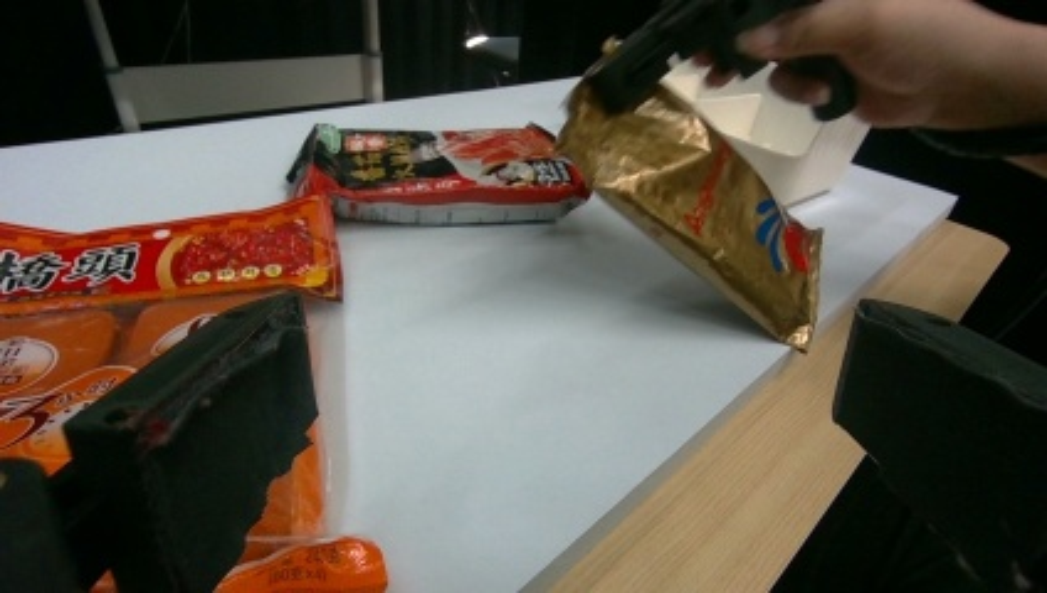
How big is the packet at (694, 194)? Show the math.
True size ≈ 17.8 cm
Edges: (574, 89), (816, 300)
Apparent size = √((816 − 574)² + (300 − 89)²) = 321 px
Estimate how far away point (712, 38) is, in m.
0.252
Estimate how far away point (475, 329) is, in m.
0.280
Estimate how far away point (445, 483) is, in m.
0.201
